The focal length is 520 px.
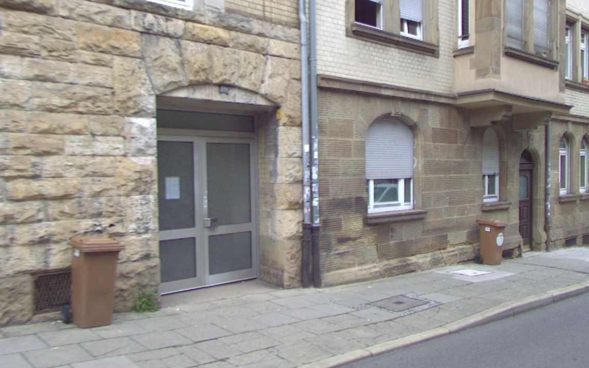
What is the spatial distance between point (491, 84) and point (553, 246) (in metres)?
5.71

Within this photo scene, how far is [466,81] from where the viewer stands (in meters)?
10.6

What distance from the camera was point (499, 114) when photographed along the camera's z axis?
10.8 meters

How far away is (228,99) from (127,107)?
1.53 meters

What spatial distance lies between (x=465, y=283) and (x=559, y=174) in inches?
285

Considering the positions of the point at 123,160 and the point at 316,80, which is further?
the point at 316,80

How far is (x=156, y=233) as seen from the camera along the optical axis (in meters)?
7.14

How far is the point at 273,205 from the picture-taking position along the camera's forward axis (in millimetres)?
8094

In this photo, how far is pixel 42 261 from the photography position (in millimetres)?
5499

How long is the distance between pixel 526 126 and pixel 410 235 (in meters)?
4.80

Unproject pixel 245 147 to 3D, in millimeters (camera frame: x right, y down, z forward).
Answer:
(-793, -559, 8289)

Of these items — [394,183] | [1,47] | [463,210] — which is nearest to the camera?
[1,47]

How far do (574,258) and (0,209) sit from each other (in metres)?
11.9

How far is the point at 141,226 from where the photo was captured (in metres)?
6.26

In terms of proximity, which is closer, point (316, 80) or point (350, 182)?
point (316, 80)

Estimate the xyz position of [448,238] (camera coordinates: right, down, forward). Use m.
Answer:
(3.12, 1.08, 10.63)

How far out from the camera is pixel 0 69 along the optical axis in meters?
5.20

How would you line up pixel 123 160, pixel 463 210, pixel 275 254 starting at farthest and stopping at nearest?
pixel 463 210, pixel 275 254, pixel 123 160

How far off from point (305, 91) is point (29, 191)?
418 centimetres

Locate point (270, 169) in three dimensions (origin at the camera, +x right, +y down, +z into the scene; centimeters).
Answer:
(-38, -22, 812)

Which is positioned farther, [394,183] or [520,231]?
[520,231]

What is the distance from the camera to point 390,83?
913 centimetres

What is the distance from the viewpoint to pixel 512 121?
12429 mm
